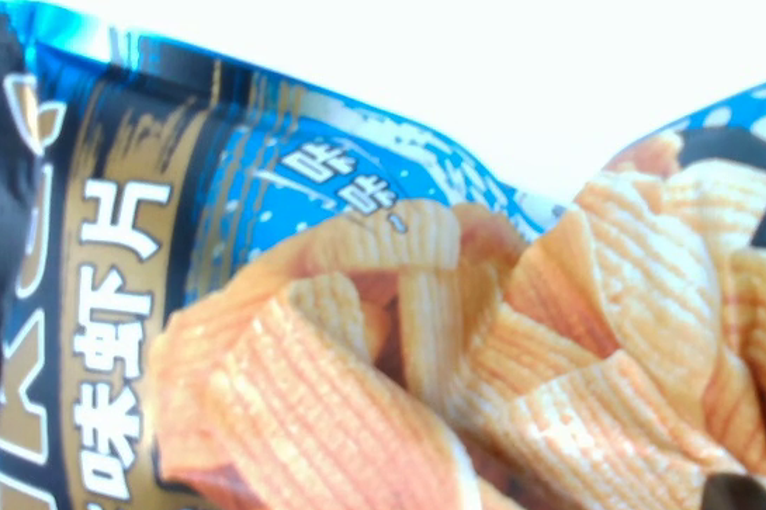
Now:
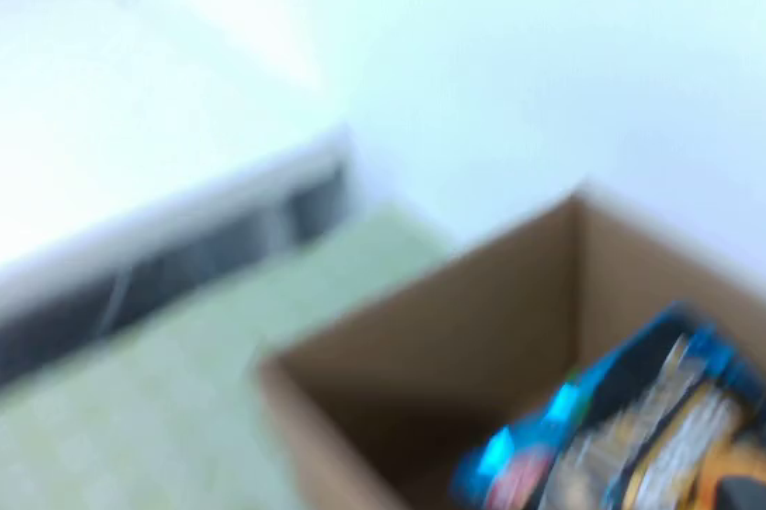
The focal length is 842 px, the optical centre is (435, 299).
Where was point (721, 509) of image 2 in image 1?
on the gripper
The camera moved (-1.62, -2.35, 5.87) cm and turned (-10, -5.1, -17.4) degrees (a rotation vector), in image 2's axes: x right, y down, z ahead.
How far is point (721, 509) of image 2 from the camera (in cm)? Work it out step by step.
In image 1: it moves with the camera, so can't triangulate
Estimated depth ≈ 11.0 cm
